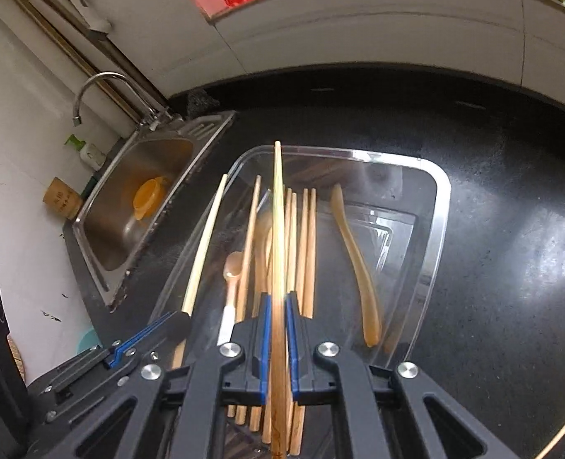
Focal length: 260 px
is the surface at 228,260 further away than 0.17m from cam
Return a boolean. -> true
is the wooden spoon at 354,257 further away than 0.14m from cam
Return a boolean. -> true
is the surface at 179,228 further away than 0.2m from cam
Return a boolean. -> true
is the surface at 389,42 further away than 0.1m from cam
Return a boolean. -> true
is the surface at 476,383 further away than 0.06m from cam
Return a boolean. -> true
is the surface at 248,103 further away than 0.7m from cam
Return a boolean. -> false
